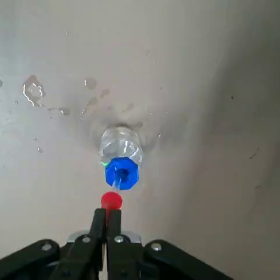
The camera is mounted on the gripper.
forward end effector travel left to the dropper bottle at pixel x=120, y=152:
118 mm
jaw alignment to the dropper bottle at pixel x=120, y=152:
right by 8 mm and up by 27 mm
